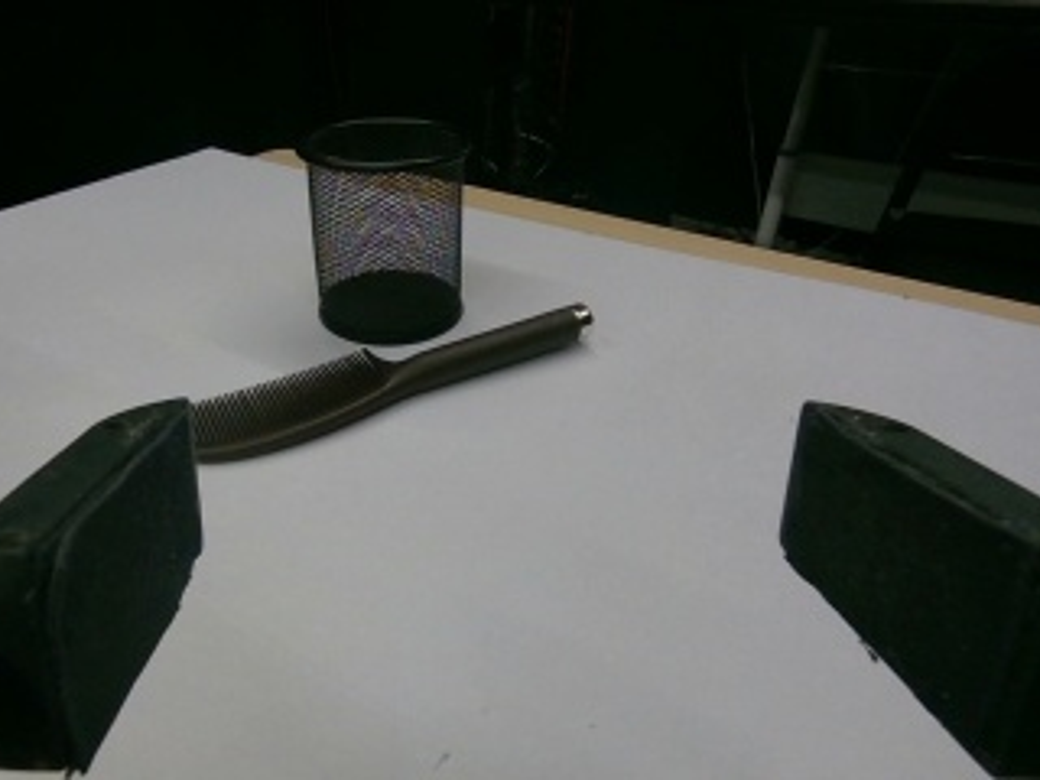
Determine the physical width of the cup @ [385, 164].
7.5 cm
